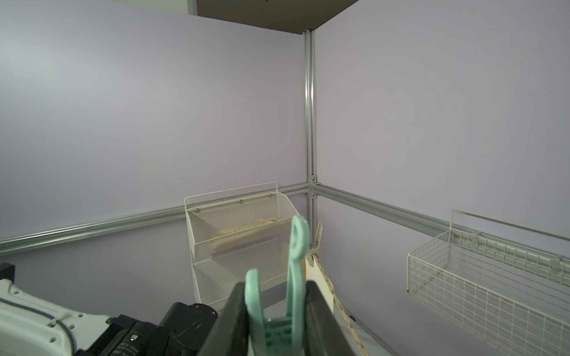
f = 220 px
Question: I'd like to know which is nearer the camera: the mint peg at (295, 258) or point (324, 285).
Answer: The mint peg at (295, 258)

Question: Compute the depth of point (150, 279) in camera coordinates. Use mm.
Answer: 648 mm

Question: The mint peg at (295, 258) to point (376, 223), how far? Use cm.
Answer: 64.8 cm

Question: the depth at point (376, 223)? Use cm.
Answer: 68.0 cm

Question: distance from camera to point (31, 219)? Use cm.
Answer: 49.7 cm

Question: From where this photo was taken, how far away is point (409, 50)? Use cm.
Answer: 52.6 cm

